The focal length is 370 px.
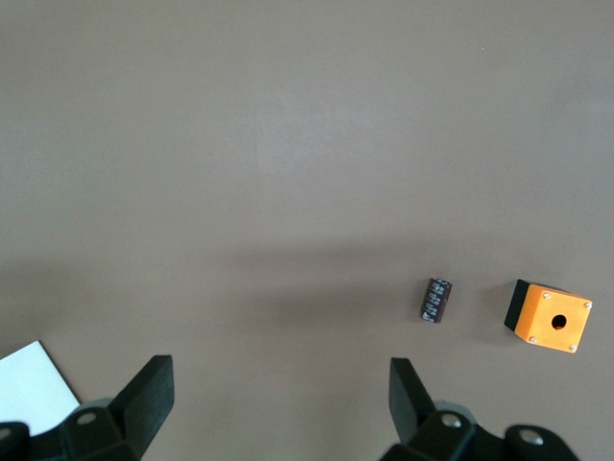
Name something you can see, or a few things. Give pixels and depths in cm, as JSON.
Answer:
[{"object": "orange box", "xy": [549, 317], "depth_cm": 50.7}]

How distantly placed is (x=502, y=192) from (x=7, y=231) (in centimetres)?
75.3

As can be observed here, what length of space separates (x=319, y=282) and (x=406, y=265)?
134mm

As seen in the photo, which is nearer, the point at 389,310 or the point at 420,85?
the point at 420,85

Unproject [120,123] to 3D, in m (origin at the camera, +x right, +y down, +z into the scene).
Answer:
(-0.278, -0.160, 0.542)

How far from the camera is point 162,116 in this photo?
0.540m

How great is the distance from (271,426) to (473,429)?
57.5cm

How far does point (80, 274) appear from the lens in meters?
0.573

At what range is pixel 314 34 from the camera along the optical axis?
1.710ft

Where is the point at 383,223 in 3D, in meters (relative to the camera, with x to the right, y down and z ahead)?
(0.110, -0.013, 0.555)

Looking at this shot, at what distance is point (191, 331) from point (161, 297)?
7.1cm

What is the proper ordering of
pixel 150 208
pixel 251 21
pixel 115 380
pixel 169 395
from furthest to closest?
pixel 115 380 > pixel 150 208 > pixel 251 21 > pixel 169 395

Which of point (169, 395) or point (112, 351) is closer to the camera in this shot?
point (169, 395)

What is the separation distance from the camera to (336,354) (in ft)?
1.914

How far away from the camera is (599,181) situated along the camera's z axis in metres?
0.541

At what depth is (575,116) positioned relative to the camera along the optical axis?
0.530m

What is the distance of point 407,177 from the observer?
0.545 m

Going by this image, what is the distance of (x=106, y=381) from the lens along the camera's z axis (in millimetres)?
596
